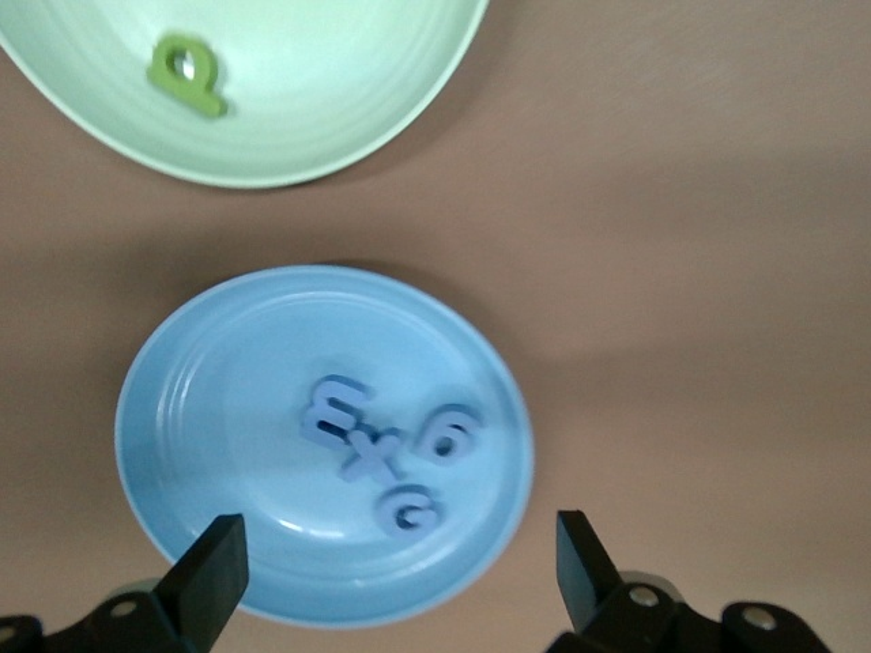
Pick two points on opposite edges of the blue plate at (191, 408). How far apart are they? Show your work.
Actual size ≈ 19.2 cm
Opposite edges: (152, 333), (497, 556)
Size in the image = √((497 − 152)² + (556 − 333)²) = 411 px
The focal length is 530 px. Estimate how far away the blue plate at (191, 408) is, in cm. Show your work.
Depth = focal length × actual size ÷ size in the image = 530 × 19.2 ÷ 411 = 24.8 cm
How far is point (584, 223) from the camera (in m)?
0.24
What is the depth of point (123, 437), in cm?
23.2
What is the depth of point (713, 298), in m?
0.25
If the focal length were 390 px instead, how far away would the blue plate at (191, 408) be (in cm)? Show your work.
Depth = focal length × actual size ÷ size in the image = 390 × 19.2 ÷ 411 = 18.2 cm
